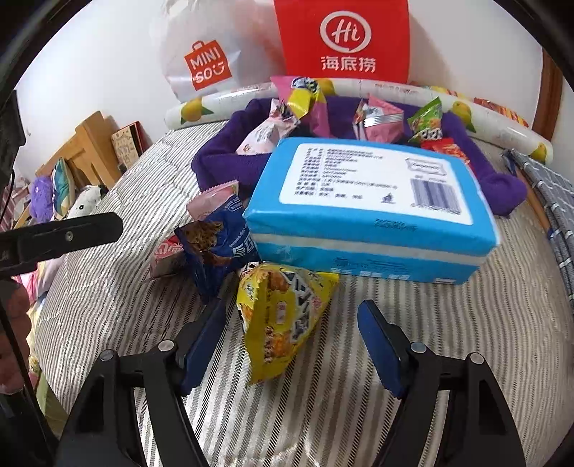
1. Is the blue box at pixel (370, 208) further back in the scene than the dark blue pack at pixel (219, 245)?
No
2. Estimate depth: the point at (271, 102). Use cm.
Its depth is about 29.2 centimetres.
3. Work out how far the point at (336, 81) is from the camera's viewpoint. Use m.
The camera is 0.278 metres from the point at (336, 81).
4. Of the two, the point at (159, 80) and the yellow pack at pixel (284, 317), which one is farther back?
Looks like the point at (159, 80).
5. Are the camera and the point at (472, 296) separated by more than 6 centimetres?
Yes
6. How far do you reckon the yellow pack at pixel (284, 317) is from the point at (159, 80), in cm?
Best guess: 72.5 centimetres.
